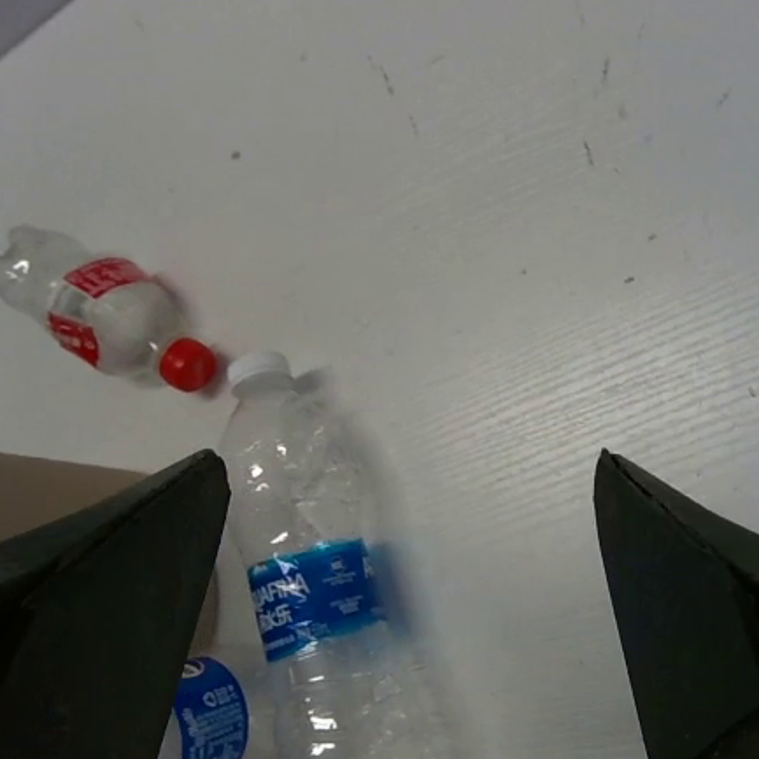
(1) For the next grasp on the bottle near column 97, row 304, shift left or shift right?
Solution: Looks like left.
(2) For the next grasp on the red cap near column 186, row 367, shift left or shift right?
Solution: Looks like left.
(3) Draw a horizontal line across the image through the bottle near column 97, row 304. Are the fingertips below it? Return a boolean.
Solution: True.
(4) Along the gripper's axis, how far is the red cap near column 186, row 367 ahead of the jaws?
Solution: Still 0.177 m.
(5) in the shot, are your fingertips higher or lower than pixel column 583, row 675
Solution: The fingertips are higher in the shot.
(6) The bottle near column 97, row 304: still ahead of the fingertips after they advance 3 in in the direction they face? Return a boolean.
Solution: True
